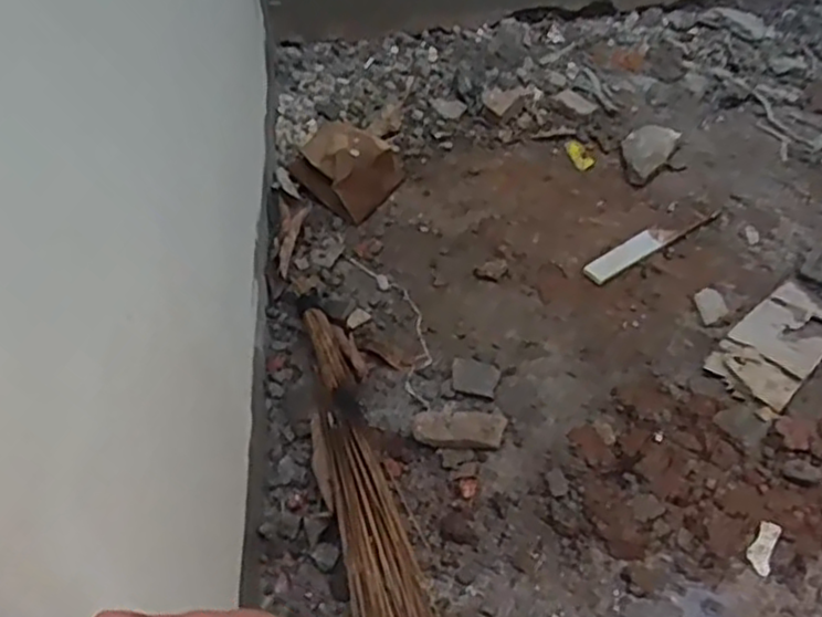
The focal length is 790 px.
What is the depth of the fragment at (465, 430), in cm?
94.7
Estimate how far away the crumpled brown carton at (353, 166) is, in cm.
124.9
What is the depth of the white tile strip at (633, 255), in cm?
114.7
